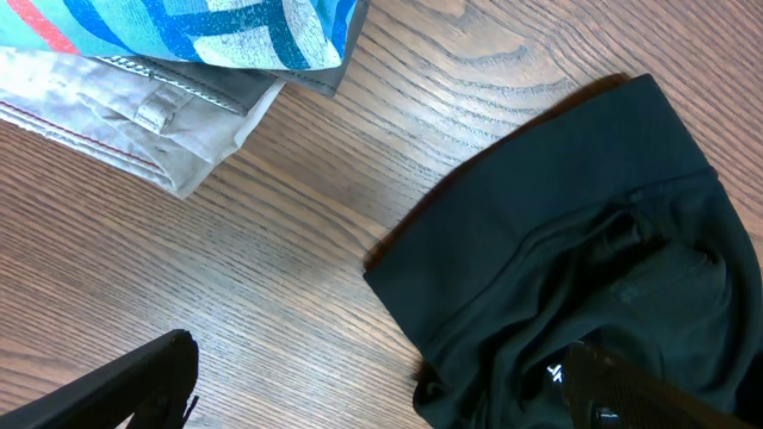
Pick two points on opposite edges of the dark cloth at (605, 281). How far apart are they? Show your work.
Actual span: about 18.4 cm
Edges: (431, 366), (737, 218)
Span in the image = sqrt((737 - 431)^2 + (366 - 218)^2) = 340 px
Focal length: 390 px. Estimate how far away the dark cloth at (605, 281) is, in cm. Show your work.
Depth = focal length * actual span / span in the image = 390 * 18.4 / 340 = 21.1 cm
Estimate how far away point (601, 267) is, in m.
0.220
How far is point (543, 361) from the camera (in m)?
0.223
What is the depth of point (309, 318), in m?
0.230
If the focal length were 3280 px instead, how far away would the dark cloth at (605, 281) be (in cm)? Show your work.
Depth = focal length * actual span / span in the image = 3280 * 18.4 / 340 = 177.5 cm
